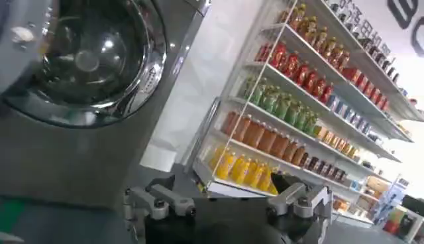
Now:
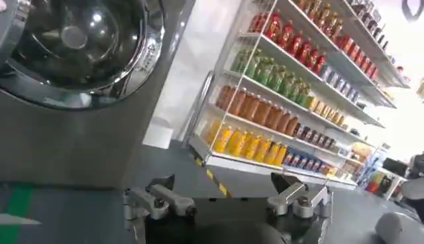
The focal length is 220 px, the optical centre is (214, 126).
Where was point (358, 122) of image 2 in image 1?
[370, 154]
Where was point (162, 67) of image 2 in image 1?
[163, 90]
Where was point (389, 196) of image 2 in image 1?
[412, 239]
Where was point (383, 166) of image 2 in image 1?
[402, 204]
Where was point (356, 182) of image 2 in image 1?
[372, 220]
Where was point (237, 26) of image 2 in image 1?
[244, 55]
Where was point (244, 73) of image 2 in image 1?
[248, 100]
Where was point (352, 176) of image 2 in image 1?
[367, 213]
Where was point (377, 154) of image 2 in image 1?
[394, 190]
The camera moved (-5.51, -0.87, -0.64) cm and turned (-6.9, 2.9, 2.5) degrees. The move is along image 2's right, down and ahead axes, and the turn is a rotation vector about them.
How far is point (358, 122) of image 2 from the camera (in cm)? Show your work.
In image 1: (370, 154)
Lens distortion: small
With the camera's turn undone = (370, 154) rotated by (6.9, -2.9, -2.5) degrees = (353, 121)
Parallax in x = 353 - 358 = -5 px, too small to triangulate
Estimated depth ≈ 311.2 cm
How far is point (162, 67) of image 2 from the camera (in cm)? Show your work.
In image 1: (163, 90)
Lens distortion: small
With the camera's turn undone = (163, 90) rotated by (6.9, -2.9, -2.5) degrees = (147, 64)
Parallax in x = 147 - 162 = -15 px
Pixels from centre = 147 - 214 = -67 px
Depth = (focal length × move right - pixels from centre × move ahead) / parallax = (220 × (-5.51) - (-67) × (-0.64)) / (-15) = (-1212.2 - 42.88) / (-15) = -1255.08 / (-15) = 83.7 cm
